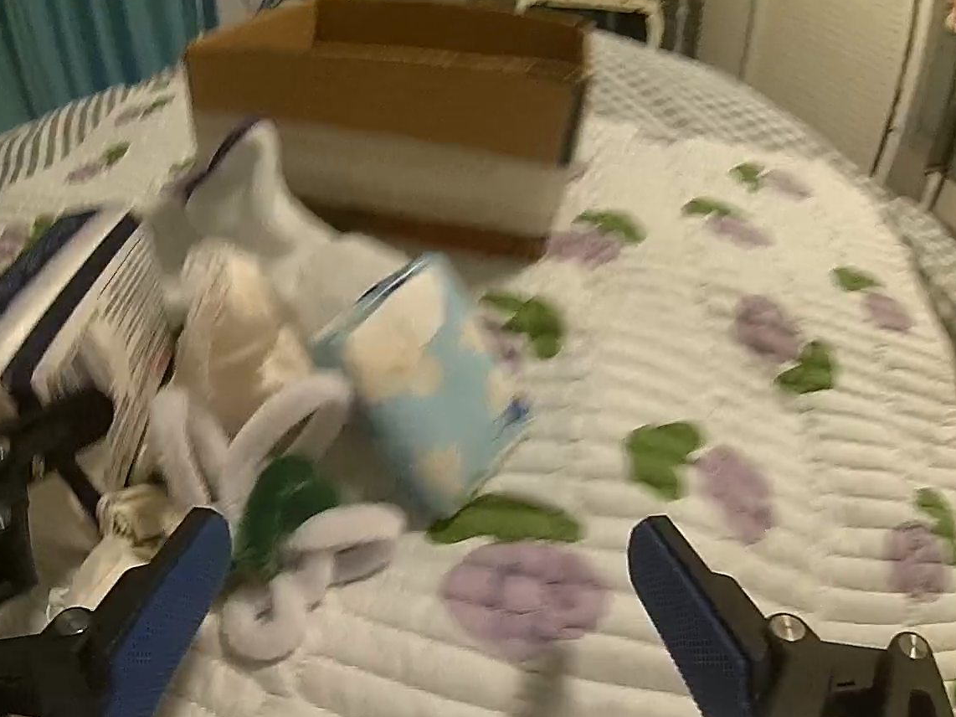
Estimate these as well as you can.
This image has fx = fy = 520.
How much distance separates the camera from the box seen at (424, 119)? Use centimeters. It's roughly 22.5 cm from the lens.
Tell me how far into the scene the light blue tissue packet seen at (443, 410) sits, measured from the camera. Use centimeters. About 16.3 cm from the camera.
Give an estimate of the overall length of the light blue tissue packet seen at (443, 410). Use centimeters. Somewhere around 7.2 cm.
